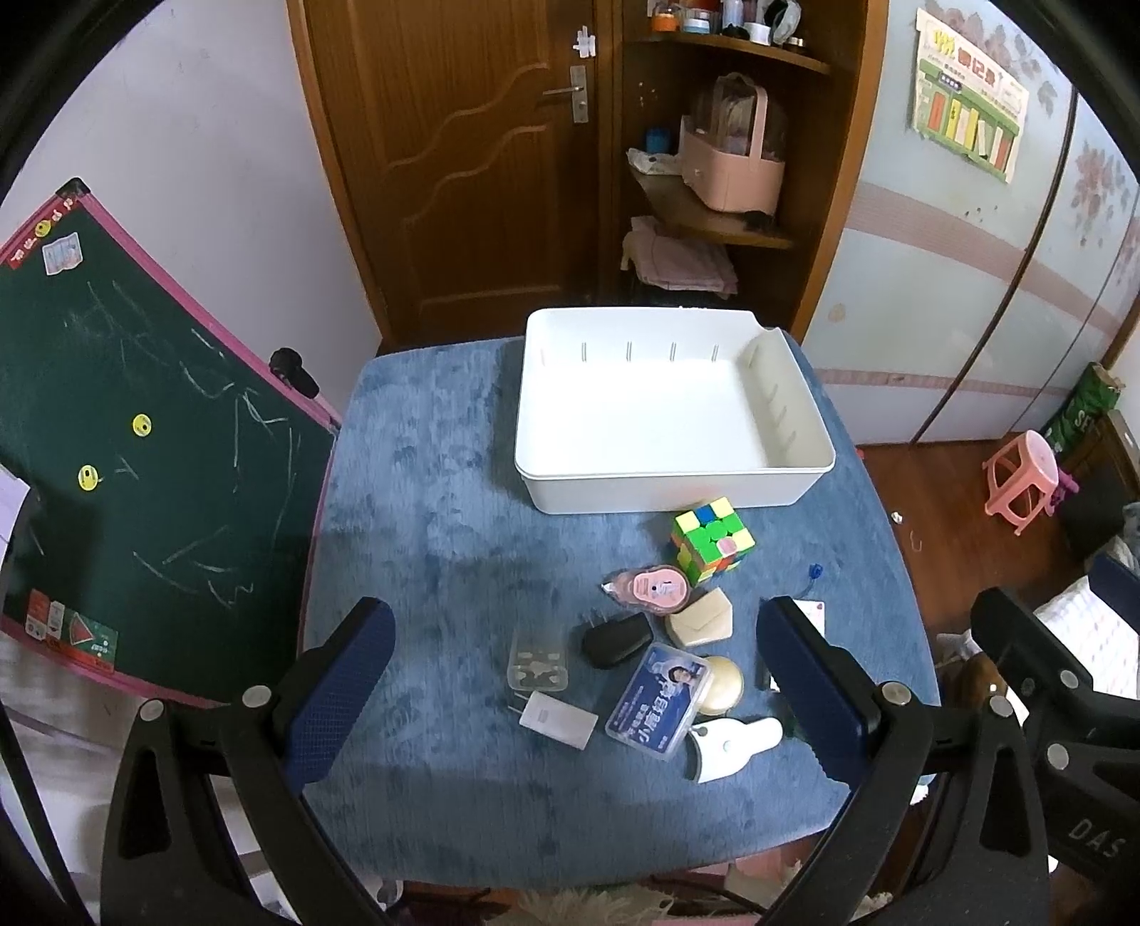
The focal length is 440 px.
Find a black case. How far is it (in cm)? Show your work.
Location: (618, 640)
Endpoints: (583, 655), (651, 628)
Size in the image = sqrt((651 - 583)**2 + (655 - 628)**2) = 73 px
True size ~ 6.2 cm
Distance from the camera = focal length * true size / size in the image = 440 * 6.2 / 73 = 37.4 cm
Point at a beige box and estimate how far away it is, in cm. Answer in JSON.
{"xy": [702, 622], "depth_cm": 35.5}
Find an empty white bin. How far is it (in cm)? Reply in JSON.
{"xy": [791, 484], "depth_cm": 39.0}
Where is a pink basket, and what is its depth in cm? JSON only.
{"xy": [729, 178], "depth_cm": 70.7}
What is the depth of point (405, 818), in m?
0.28
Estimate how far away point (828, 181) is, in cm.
56.9
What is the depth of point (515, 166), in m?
1.06
